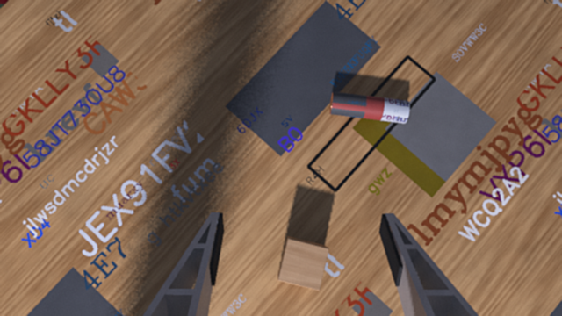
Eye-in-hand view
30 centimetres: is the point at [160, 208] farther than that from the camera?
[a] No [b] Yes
[b]
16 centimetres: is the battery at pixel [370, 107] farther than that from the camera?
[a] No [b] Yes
[b]
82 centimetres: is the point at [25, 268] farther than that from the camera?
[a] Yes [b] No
[b]
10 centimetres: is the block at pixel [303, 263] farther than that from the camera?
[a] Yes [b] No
[a]
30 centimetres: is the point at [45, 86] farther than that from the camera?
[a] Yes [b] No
[a]
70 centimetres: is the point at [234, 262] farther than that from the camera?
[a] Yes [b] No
[b]
